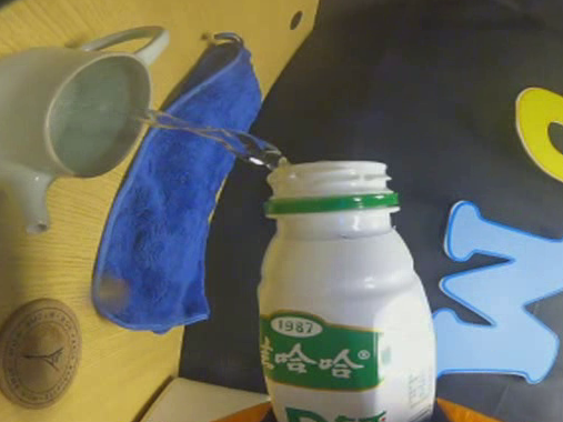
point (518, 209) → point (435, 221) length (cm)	17
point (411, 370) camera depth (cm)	9
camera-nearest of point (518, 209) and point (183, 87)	point (183, 87)
